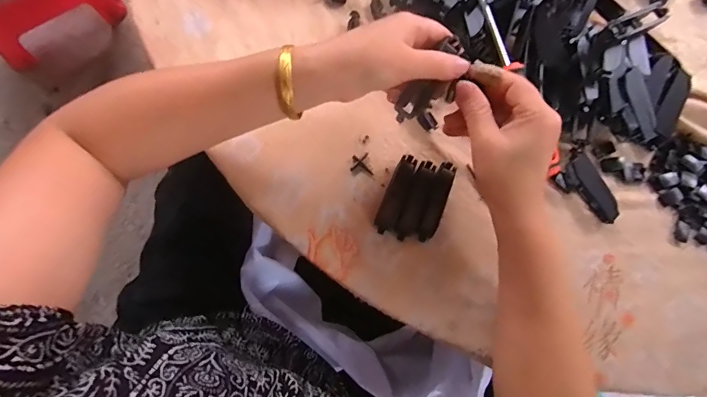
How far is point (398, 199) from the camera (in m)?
0.364
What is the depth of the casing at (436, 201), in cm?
36.9
